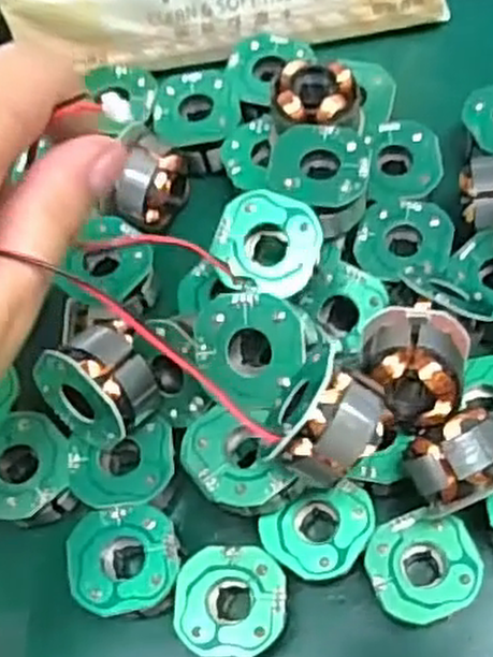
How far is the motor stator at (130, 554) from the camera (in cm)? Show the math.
Edge pixels: (66, 561), (181, 561)
Real size ≈ 3.4 cm
Size in the image = 181 - 66 = 115 px
Focal length ≈ 790 px
Distance = focal length · real size / size in the image = 790 · 3.4 / 115 = 23.4 cm
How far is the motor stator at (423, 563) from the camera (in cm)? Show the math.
Edge pixels: (363, 566), (484, 566)
Real size ≈ 3.5 cm
Size in the image = 484 - 363 = 121 px
Distance = focal length · real size / size in the image = 790 · 3.5 / 121 = 22.9 cm
